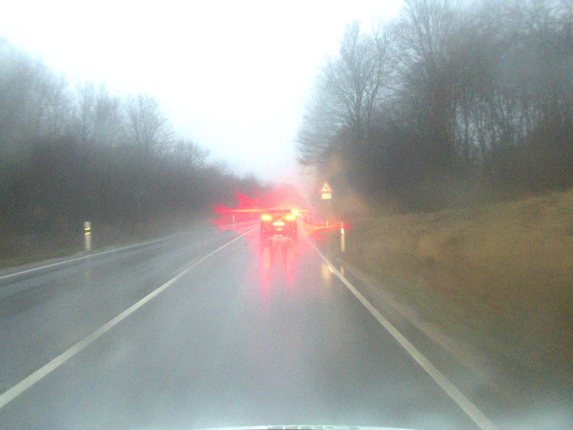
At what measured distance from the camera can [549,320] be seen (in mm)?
7854

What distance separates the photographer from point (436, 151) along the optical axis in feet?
106

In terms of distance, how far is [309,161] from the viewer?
116 feet

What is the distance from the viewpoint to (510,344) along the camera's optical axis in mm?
6773

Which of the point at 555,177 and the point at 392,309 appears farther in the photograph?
the point at 555,177

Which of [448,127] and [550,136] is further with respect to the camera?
[448,127]

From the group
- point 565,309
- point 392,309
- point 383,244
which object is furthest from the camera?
point 383,244

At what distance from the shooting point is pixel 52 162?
29.4 m

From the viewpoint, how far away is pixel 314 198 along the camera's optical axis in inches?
1397

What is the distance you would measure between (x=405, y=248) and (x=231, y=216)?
178 ft

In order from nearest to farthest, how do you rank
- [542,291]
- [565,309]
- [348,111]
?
1. [565,309]
2. [542,291]
3. [348,111]

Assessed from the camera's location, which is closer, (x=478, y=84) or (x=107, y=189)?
(x=478, y=84)

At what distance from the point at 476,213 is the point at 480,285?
307 inches

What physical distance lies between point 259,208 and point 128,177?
22357 millimetres

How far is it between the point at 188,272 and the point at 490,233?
7.46 metres

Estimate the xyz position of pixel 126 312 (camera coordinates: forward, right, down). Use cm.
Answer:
(836, -231, 135)

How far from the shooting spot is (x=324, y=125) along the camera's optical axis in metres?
35.2

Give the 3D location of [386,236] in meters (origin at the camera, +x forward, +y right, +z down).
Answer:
(21.32, 3.70, 0.76)

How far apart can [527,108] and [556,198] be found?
15842mm

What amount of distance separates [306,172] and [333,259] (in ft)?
17.5

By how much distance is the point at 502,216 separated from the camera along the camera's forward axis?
51.8ft

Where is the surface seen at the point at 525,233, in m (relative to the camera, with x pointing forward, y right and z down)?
(13.00, 5.37, 0.39)

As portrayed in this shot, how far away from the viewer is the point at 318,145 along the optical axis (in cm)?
3531
